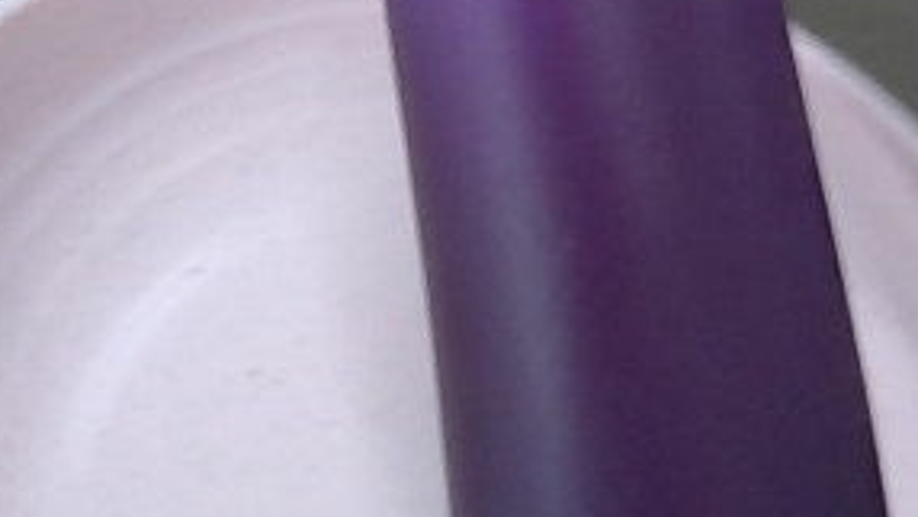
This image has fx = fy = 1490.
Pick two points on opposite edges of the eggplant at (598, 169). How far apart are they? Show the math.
Actual span: about 2.7 cm
Endpoints: (415, 196), (809, 140)
Apparent span = sqrt((809 - 415)^2 + (196 - 140)^2) = 398 px
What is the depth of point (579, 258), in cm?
9.3
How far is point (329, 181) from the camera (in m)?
0.227
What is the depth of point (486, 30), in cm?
9.7
